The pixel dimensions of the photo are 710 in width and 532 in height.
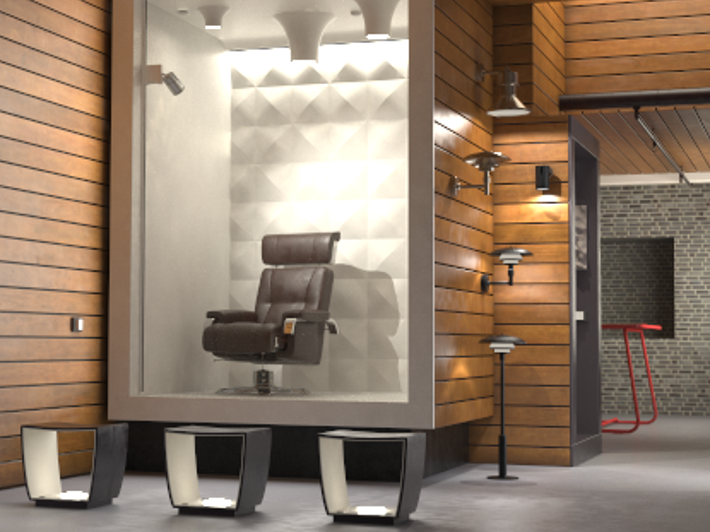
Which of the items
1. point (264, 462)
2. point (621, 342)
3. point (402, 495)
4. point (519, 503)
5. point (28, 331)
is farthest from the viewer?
point (621, 342)

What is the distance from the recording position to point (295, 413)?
28.8 ft

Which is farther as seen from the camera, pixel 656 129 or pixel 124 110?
pixel 656 129

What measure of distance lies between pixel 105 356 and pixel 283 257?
159 cm

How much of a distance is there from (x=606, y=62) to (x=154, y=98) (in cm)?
376

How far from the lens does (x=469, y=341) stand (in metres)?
9.49

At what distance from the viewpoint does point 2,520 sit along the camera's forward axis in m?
6.64

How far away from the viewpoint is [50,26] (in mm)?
8523

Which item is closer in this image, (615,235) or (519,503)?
(519,503)

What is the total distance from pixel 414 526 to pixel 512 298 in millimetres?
3689

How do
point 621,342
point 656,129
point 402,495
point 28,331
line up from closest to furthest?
point 402,495, point 28,331, point 656,129, point 621,342

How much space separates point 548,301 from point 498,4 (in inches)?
79.2

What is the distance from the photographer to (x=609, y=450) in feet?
38.1

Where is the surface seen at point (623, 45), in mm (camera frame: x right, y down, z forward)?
(1985, -1642, 11472)

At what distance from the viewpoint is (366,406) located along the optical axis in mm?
8658

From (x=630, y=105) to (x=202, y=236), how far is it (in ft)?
10.8

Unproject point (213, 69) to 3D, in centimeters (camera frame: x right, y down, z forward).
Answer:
(-98, -136, 1044)

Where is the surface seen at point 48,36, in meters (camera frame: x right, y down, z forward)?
(-1.74, -1.31, 8.50)

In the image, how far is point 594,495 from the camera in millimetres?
8212

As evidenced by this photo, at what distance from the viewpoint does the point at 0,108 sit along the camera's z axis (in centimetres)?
797

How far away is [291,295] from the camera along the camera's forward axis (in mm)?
10044

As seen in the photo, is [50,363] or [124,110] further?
[124,110]

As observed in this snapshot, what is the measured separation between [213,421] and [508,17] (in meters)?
3.48
